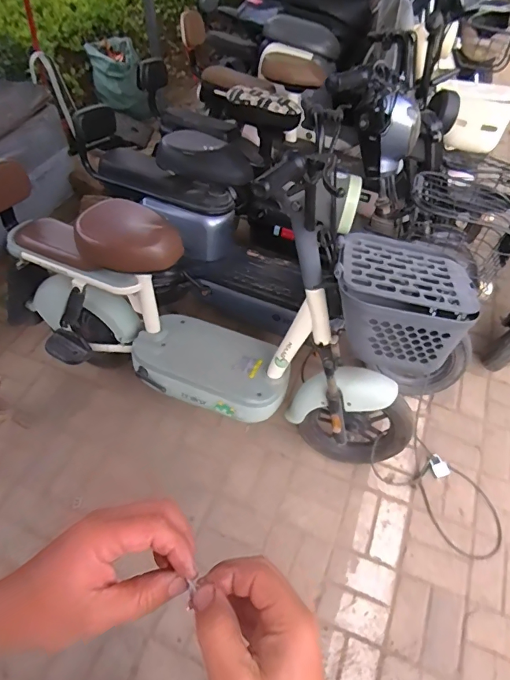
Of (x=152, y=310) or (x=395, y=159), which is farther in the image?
(x=152, y=310)

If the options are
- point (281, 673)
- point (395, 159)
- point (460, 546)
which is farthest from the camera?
point (460, 546)

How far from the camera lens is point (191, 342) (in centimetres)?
141.4

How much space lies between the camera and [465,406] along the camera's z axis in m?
1.537

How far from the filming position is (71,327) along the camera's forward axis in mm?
1459

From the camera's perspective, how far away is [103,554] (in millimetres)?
282

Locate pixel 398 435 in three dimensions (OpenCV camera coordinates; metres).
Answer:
(0.421, 0.279, 1.265)

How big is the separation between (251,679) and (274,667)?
0.013 metres

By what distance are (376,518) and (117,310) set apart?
40.52 inches

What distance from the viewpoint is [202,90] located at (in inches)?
77.91

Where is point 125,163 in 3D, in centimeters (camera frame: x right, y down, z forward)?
(-43.3, -59.3, 145.1)

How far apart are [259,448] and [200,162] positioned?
0.956 metres

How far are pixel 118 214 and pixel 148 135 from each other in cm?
164.3

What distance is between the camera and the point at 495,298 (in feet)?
6.313

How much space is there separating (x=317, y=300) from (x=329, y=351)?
0.533ft

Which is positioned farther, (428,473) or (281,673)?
(428,473)

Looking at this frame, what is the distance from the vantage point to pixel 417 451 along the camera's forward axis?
57.03 inches

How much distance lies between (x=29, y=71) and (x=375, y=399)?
234.2 cm

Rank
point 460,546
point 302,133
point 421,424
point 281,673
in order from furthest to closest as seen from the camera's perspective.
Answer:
point 302,133
point 421,424
point 460,546
point 281,673

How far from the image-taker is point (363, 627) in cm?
119.8

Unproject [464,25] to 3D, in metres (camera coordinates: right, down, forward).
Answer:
(0.804, -1.208, 1.572)

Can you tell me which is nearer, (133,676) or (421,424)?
(133,676)

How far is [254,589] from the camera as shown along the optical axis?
28.1 cm
